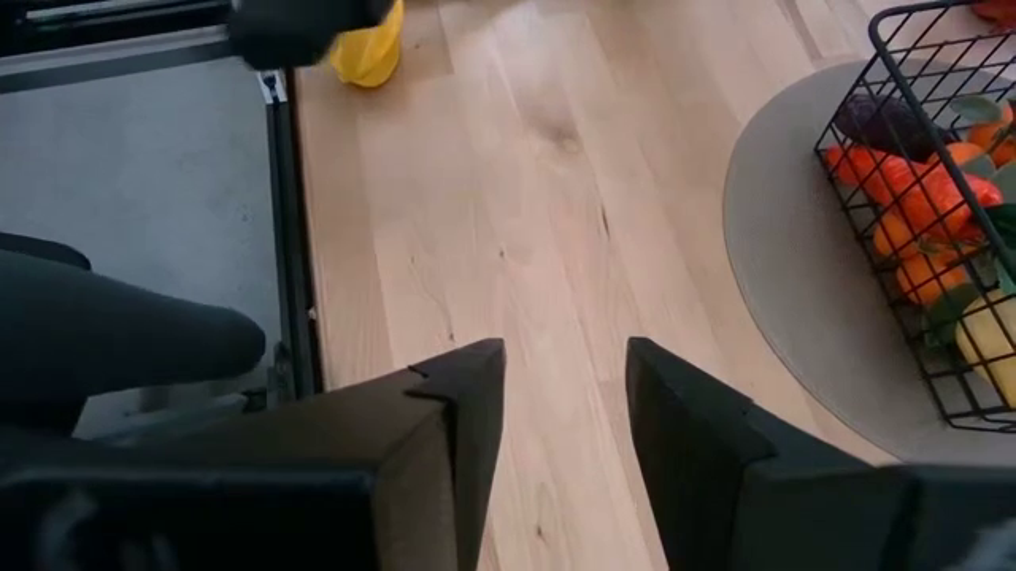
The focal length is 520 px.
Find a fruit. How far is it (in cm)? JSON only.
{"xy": [926, 279], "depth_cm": 34.0}
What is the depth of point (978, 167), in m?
0.348
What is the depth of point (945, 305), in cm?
33.7
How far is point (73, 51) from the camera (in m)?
0.489
